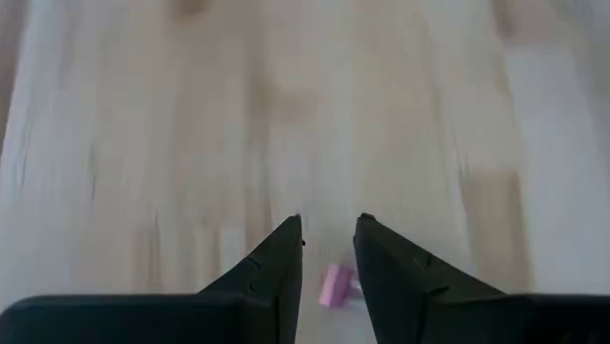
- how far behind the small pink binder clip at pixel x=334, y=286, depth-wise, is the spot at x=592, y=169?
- 4 cm.
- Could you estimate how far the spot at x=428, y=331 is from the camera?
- 6 cm.
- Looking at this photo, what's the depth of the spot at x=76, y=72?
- 13 cm.
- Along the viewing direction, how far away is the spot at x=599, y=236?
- 14 cm.
